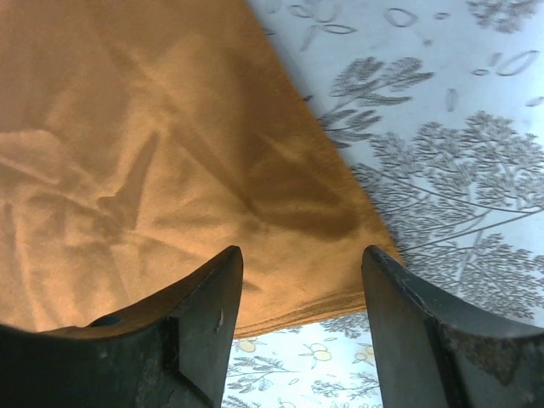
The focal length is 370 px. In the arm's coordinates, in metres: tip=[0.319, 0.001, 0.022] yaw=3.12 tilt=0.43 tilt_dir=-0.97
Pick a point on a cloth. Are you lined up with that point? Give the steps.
Cloth: pixel (138, 153)
Where the gripper would land: (312, 229)
Gap right in the picture ≈ -0.081 m
Gap up in the picture ≈ 0.030 m
Picture right, in the arm's axes = (cos(yaw), sin(yaw)) = (cos(3.12), sin(3.12)) = (-1.000, 0.022)
Picture up, in the arm's axes = (-sin(yaw), cos(yaw)) = (-0.022, -1.000)
Move = gap right * picture right + gap up * picture up = -0.081 * (-1.000, 0.022) + 0.030 * (-0.022, -1.000) = (0.080, -0.032) m
Goal = tip + move = (0.319, 0.001) + (0.080, -0.032) = (0.399, -0.031) m
Distance to move = sqrt(0.080^2 + (-0.032)^2) = 0.086 m
Lined up (within 0.02 m)? 0.086 >= 0.02, so no
